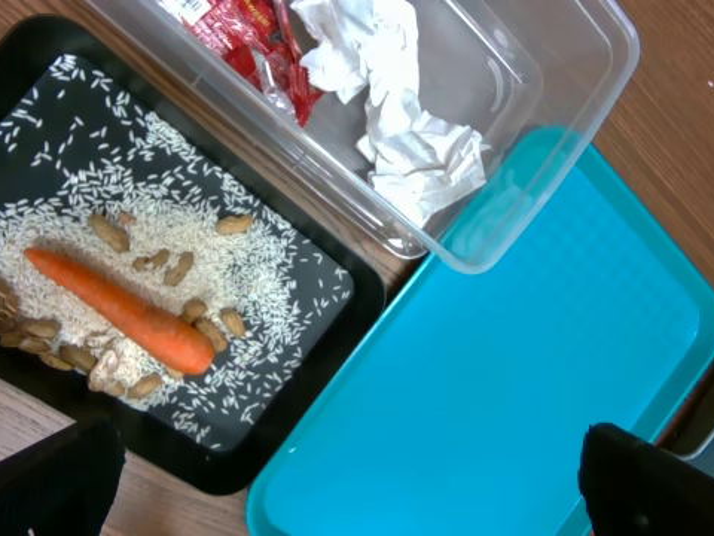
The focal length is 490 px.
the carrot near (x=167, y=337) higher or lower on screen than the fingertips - Higher.
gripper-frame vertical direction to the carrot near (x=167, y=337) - Down.
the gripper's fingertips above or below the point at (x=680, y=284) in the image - Below.
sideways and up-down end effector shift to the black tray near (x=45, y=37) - 181mm to the left, then 71mm up.
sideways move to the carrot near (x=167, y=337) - 118mm to the left.
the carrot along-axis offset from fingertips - 185mm.
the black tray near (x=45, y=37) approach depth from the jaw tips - 242mm.
